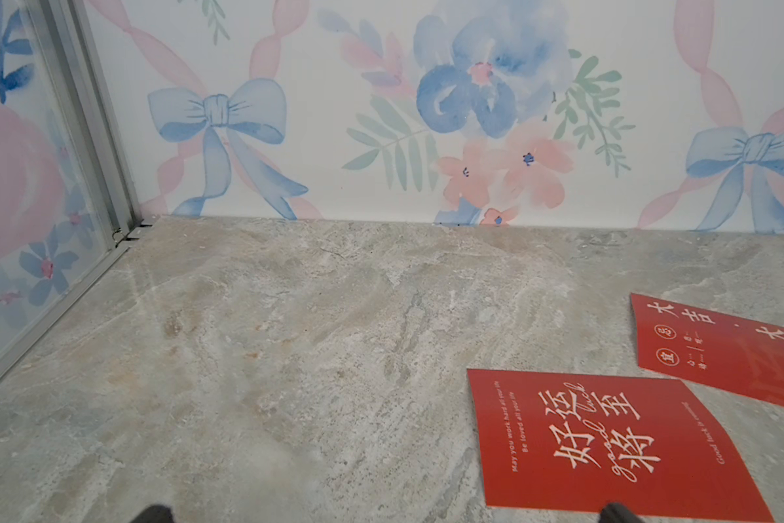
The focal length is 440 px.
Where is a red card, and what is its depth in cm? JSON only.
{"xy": [586, 442], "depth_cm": 24.5}
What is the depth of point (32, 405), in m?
0.265
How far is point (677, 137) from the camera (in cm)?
46.2
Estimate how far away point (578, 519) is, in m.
0.215
